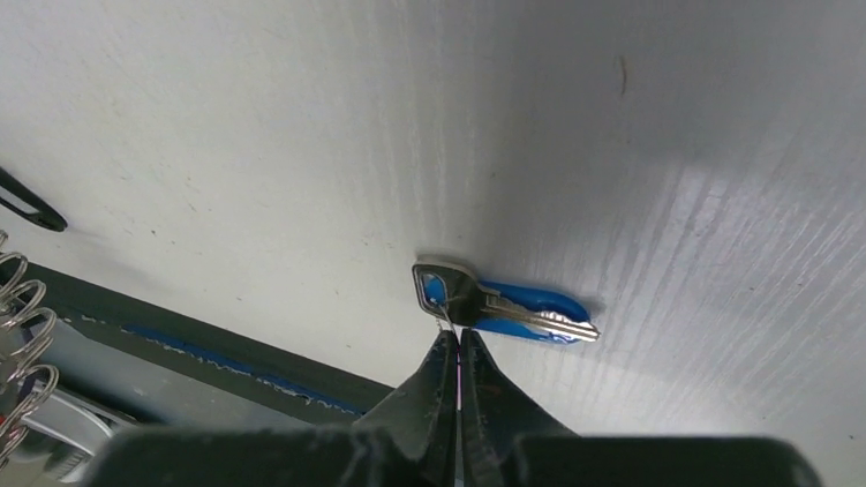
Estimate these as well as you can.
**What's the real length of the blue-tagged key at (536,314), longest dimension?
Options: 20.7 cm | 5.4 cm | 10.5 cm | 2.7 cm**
5.4 cm

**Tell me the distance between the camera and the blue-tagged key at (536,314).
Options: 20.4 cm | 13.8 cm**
13.8 cm

